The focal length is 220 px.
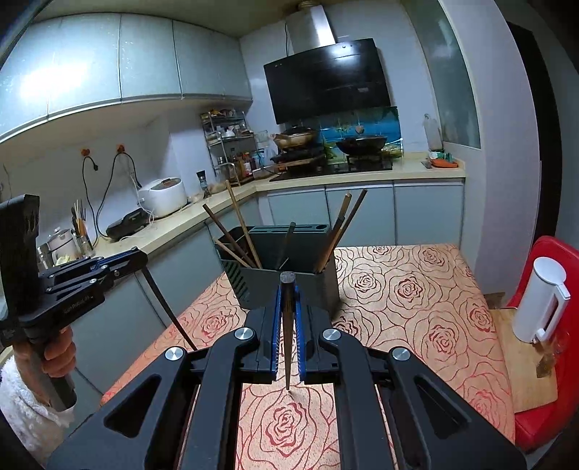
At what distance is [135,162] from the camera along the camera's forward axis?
3.928 ft

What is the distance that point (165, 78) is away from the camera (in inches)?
34.73

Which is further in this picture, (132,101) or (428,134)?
(428,134)

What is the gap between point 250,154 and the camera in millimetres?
1697

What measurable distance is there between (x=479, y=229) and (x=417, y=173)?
0.40m

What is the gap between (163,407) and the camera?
3.9 cm

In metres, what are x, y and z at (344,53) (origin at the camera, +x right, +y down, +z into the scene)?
(0.377, -1.228, 1.073)

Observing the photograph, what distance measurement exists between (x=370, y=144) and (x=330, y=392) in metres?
1.21

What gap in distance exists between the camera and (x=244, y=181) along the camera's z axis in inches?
59.95

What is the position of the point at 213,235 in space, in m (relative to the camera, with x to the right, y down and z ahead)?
(-0.362, -0.006, 1.051)

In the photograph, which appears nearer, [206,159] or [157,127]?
[157,127]

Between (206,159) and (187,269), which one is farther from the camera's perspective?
(206,159)

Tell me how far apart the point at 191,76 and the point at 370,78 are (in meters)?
1.15

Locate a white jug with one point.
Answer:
(543,300)

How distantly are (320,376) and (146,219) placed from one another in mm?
1288

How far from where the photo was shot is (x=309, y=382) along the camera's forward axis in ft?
0.20

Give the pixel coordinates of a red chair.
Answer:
[567,376]

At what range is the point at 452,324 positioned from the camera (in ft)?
0.92

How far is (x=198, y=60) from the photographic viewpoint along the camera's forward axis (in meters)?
1.06
